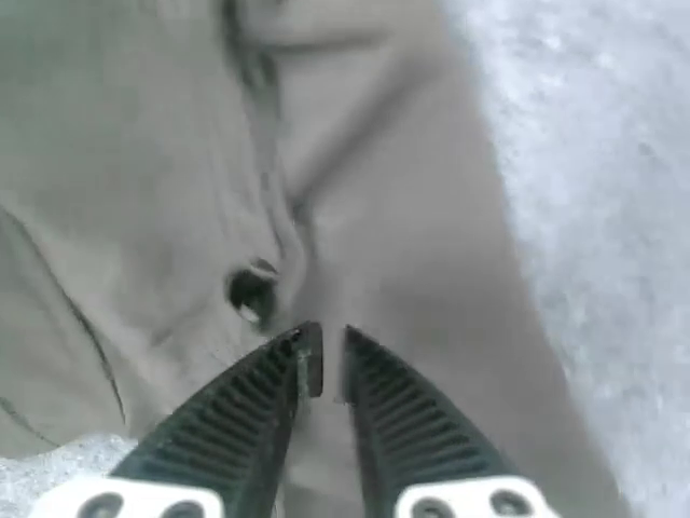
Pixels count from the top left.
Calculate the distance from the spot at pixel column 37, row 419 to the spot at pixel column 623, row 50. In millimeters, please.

215 mm.

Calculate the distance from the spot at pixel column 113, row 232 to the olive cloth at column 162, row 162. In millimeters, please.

26 mm.

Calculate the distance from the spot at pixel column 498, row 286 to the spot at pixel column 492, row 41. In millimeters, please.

73 mm.

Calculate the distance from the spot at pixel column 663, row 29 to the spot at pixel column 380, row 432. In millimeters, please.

134 mm.

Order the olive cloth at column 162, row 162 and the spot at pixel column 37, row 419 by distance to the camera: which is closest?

The olive cloth at column 162, row 162.

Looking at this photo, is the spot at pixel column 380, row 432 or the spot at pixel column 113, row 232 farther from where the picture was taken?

The spot at pixel column 113, row 232.

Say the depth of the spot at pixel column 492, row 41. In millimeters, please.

135 mm.

